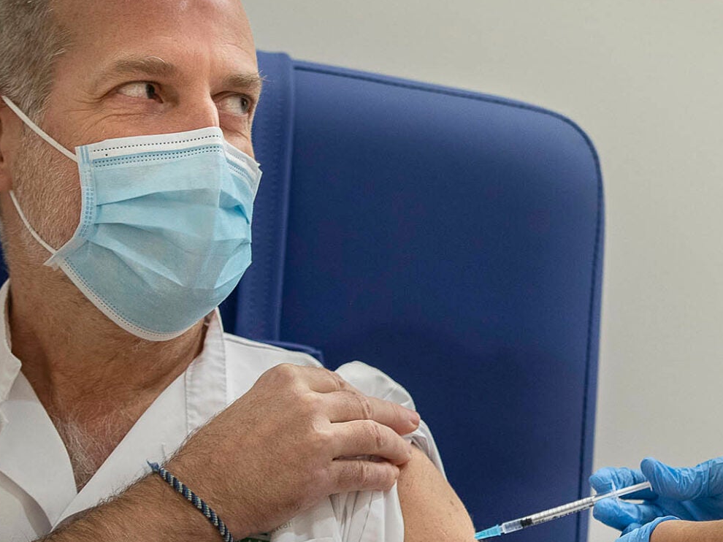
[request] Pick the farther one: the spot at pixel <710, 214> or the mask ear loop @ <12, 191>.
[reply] The spot at pixel <710, 214>
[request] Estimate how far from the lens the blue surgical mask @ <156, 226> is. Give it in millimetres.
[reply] 964 mm
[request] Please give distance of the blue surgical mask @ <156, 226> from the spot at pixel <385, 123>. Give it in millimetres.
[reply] 276 mm
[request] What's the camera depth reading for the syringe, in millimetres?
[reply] 1044 mm
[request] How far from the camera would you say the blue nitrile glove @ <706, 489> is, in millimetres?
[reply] 1098 mm
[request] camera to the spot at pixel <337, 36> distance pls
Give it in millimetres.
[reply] 1318 mm
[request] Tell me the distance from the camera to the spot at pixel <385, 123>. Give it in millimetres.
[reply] 1198 mm
